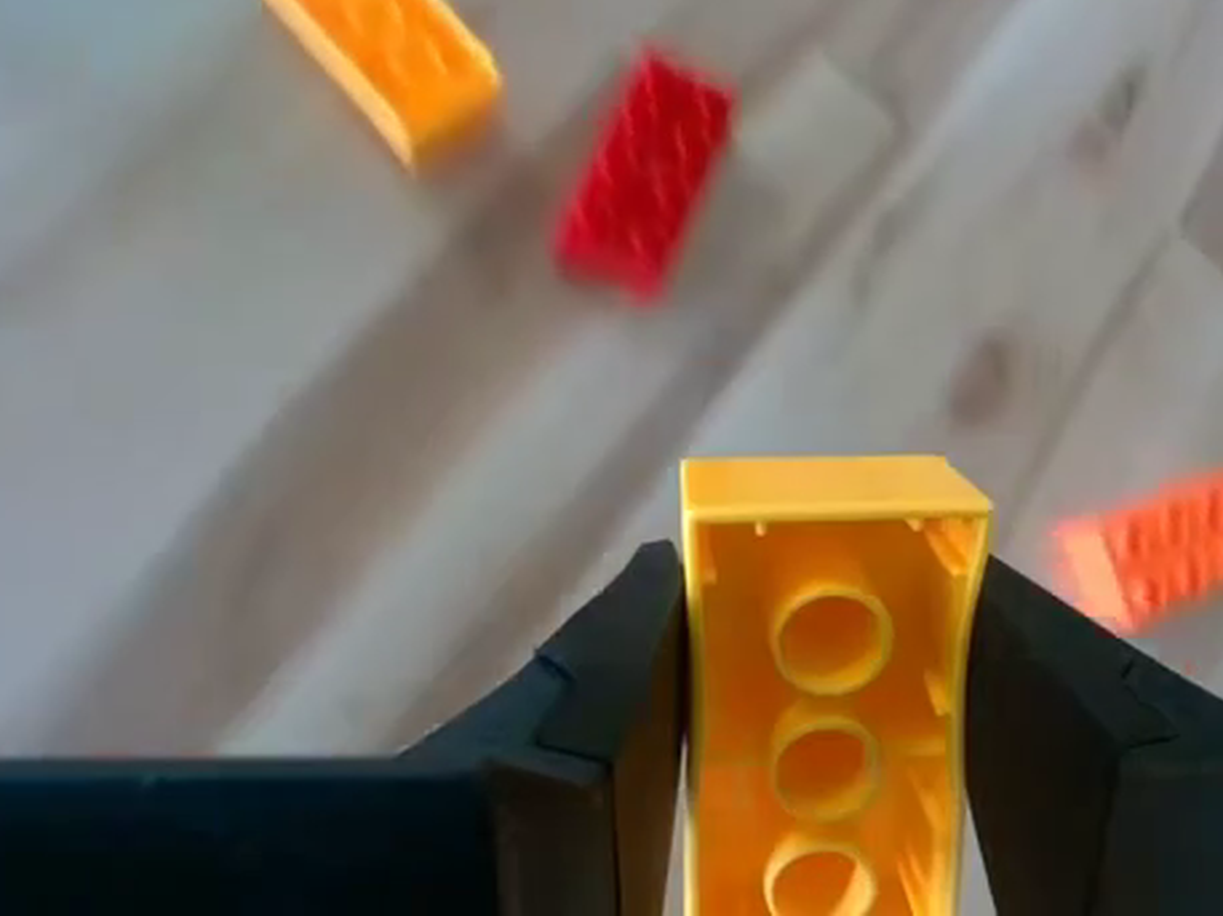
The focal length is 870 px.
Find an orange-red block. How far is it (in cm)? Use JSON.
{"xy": [1149, 554], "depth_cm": 25.6}
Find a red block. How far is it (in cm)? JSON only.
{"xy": [668, 129], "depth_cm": 24.1}
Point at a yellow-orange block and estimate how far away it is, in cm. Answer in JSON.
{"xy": [834, 543], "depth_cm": 9.1}
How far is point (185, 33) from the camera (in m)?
0.230
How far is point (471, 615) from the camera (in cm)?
22.4
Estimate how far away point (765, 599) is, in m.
0.092
